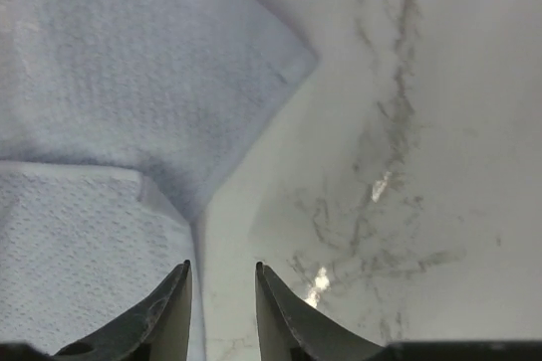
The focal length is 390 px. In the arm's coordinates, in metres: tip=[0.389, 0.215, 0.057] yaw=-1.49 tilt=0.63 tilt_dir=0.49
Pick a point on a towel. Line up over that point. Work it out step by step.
Towel: at (154, 78)
Spot straight below the gripper: (246, 239)
Offset right in the picture ≈ -0.041 m
Offset up in the picture ≈ 0.074 m
Picture right, in the arm's axes = (cos(yaw), sin(yaw)) = (cos(-1.49), sin(-1.49)) = (0.081, -0.997)
Picture up, in the arm's axes = (-sin(yaw), cos(yaw)) = (0.997, 0.081)
Move = offset right × picture right + offset up × picture up = -0.041 × (0.081, -0.997) + 0.074 × (0.997, 0.081) = (0.070, 0.047) m
New position = tip + move = (0.389, 0.215) + (0.070, 0.047) = (0.459, 0.262) m
Length of the move = √(0.070² + 0.047²) = 0.084 m
Lined up before the move (within 0.02 m)? 0.084 ≥ 0.02, so no
